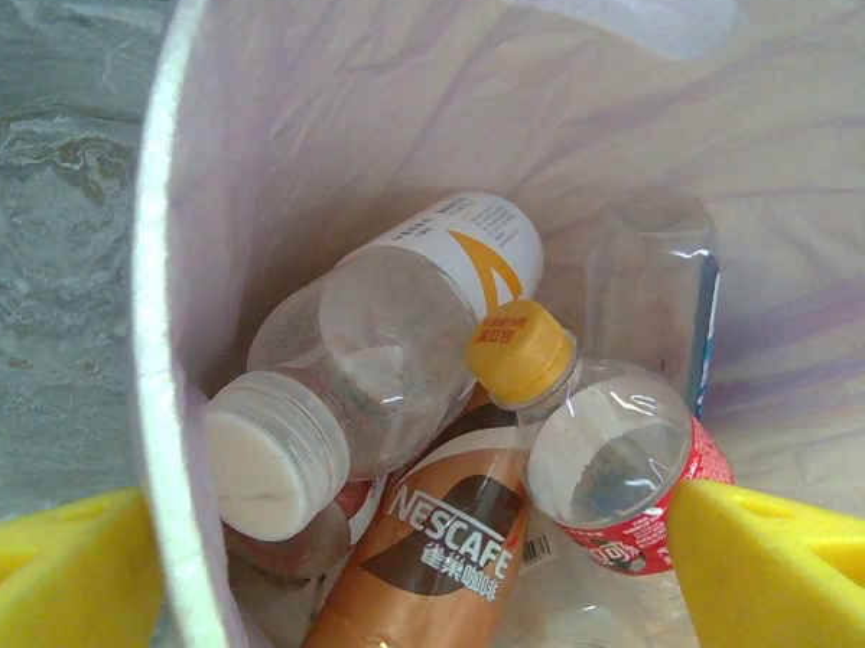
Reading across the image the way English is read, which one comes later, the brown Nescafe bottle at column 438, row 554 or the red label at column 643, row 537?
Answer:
the red label
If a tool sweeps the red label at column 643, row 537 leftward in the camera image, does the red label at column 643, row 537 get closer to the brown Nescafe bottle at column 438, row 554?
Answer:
yes
